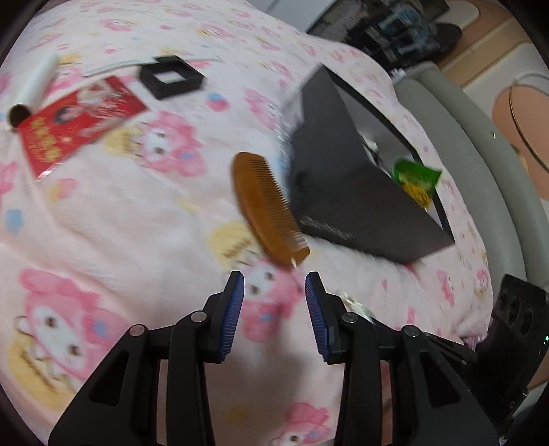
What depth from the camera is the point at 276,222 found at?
0.599 ft

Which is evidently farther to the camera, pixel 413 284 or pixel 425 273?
pixel 425 273

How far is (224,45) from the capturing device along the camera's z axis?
319mm

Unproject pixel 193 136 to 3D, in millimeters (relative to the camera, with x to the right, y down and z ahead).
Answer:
(-80, -88, 189)

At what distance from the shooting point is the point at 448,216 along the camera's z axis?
1.611 ft

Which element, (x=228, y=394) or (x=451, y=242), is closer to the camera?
(x=228, y=394)

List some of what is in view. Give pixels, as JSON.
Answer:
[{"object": "red packet", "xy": [74, 120]}]

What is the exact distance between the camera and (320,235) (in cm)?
23.6

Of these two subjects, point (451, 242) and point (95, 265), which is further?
point (451, 242)

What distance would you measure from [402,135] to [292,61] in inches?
13.66

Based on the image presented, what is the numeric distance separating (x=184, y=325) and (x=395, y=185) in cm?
18.1

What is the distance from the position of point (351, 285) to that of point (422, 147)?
722mm

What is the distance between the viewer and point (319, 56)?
27.30 inches

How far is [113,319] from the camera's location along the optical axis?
94 mm

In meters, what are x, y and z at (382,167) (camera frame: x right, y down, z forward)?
(0.214, -0.108, 0.362)

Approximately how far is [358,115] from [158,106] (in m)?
0.328

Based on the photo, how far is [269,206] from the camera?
18.4 centimetres

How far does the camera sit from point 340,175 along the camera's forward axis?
0.161 metres
